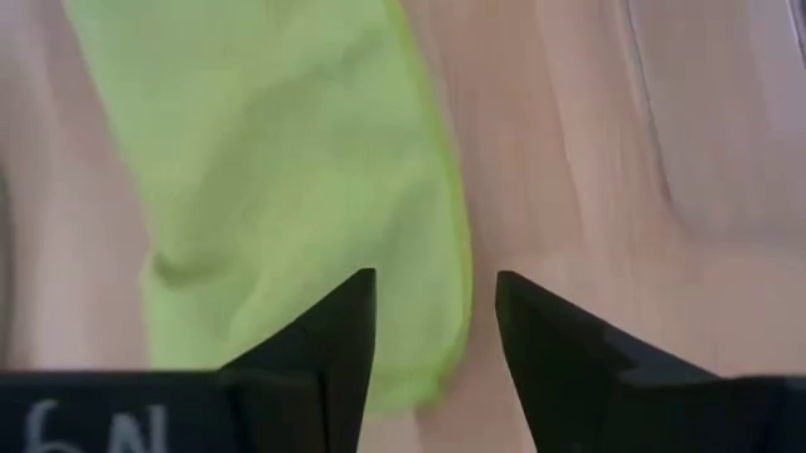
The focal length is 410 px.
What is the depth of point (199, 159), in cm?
19.3
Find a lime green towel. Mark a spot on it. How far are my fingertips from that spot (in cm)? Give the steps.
Where the fingertips would meet: at (440, 298), depth ≈ 10.9 cm
Lime green towel: at (267, 98), depth ≈ 19.0 cm
Forward = object depth − fingertip depth = 19.0 − 10.9 = 8.1 cm
Right of the fingertips ≈ -7.3 cm
Down from the fingertips ≈ -7.9 cm
Total distance = √(forward² + right² + down²) = √(8.1² + (-7.3)² + (-7.9)²) = 13.5 cm
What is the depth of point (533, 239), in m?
0.188
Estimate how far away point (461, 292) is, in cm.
18.6
